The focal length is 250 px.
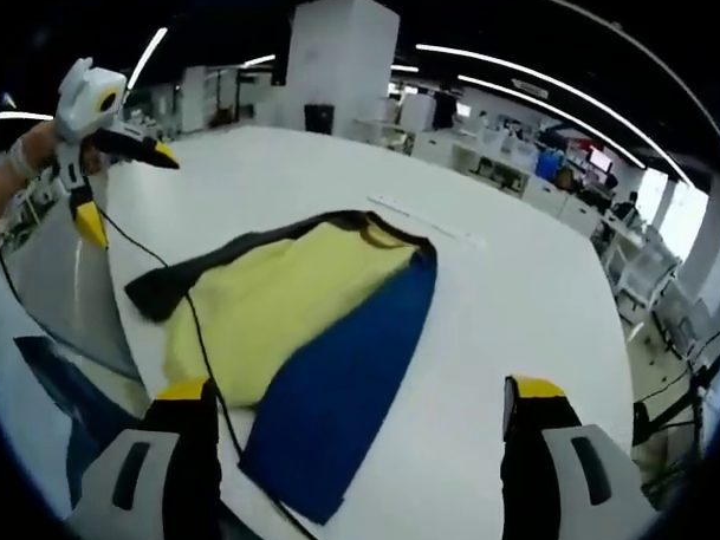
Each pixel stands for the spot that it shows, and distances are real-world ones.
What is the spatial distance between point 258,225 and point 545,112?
670.0 centimetres

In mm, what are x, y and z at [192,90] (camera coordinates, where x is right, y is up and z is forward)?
(-3989, 4297, 3778)

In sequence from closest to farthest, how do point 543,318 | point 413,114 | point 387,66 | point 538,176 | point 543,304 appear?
point 543,318 → point 543,304 → point 538,176 → point 413,114 → point 387,66

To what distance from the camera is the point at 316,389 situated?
213mm

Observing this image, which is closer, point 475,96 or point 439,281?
point 439,281

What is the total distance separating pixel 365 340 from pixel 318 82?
327.8 cm

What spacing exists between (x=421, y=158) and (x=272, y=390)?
2521mm

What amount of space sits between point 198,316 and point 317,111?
9.183ft

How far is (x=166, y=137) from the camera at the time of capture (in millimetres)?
3863

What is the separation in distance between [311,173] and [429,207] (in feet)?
1.223

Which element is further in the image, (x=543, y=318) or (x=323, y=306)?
(x=543, y=318)

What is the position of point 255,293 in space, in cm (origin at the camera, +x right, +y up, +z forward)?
(-13.6, -3.1, 30.8)

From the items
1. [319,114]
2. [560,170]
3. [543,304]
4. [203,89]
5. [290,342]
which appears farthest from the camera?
[203,89]

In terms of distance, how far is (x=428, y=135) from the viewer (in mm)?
2142

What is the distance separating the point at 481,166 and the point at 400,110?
97.79 inches

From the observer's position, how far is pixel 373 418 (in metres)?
0.205

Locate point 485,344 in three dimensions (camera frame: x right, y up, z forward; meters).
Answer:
(0.169, -0.100, 0.298)

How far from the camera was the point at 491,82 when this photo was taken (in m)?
4.172

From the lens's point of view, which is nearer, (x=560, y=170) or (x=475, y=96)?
(x=560, y=170)

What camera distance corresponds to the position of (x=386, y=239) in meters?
0.454

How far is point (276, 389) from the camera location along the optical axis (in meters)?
0.200

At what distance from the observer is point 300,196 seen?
58.0 centimetres

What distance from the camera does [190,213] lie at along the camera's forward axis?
0.477 m
